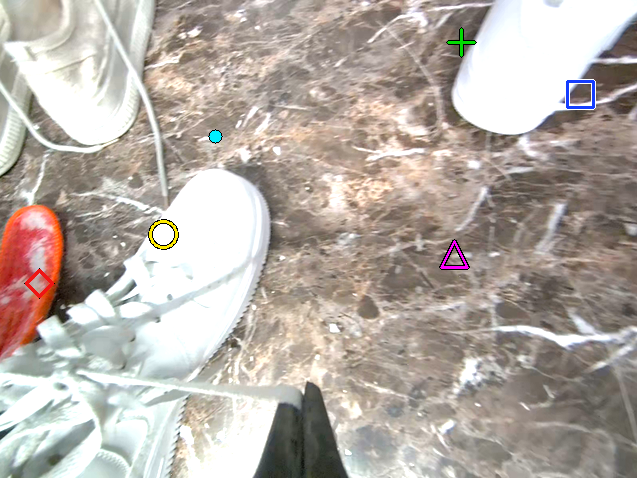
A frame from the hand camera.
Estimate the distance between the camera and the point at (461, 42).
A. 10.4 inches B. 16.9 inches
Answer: A
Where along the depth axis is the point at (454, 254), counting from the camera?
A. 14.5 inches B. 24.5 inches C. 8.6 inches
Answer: C
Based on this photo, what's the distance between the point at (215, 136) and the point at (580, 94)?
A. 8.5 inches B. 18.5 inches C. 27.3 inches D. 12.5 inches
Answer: D
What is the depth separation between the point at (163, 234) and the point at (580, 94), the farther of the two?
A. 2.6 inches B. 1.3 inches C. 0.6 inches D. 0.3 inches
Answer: A
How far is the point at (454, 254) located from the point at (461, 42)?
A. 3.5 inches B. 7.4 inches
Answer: B
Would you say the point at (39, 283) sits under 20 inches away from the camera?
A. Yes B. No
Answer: A
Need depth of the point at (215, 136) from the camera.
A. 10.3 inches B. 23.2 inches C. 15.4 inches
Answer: A
